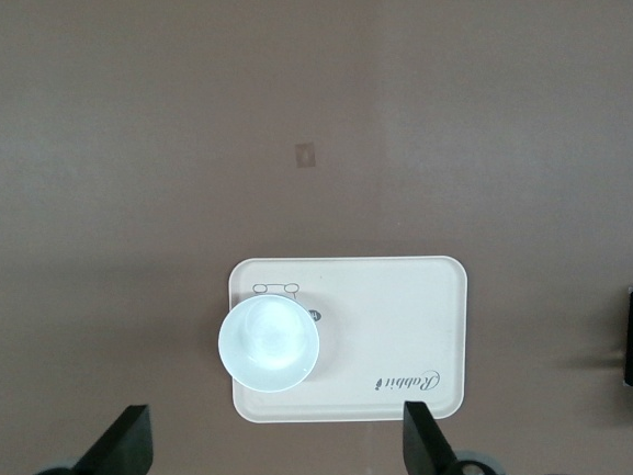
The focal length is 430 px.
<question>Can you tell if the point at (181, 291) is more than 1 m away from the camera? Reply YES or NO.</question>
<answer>NO</answer>
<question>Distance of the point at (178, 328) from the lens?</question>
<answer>0.551 m</answer>
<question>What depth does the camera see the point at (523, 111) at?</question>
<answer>0.546 m</answer>
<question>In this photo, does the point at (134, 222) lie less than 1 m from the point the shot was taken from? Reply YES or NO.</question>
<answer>YES</answer>
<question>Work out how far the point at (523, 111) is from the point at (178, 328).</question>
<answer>0.525 m</answer>
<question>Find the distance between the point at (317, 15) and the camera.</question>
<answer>0.529 m</answer>
